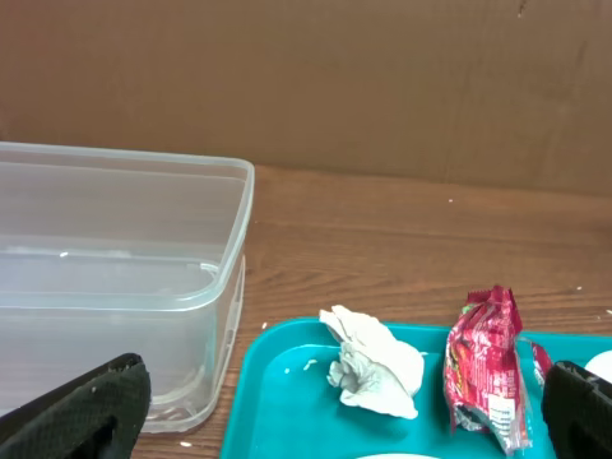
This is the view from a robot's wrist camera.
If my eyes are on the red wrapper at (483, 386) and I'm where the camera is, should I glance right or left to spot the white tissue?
left
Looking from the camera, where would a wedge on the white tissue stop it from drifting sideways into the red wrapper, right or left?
right
